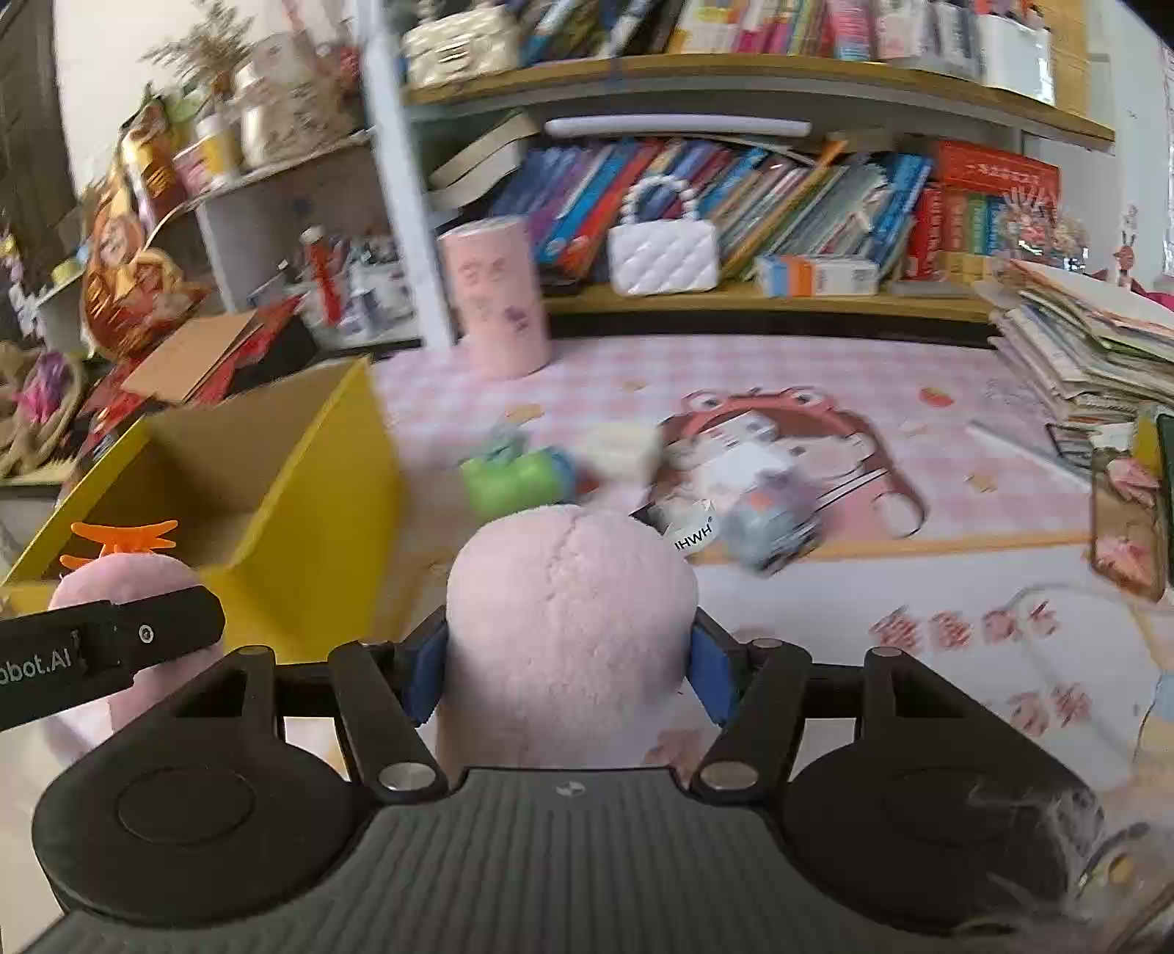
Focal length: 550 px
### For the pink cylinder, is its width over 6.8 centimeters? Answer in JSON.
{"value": true}

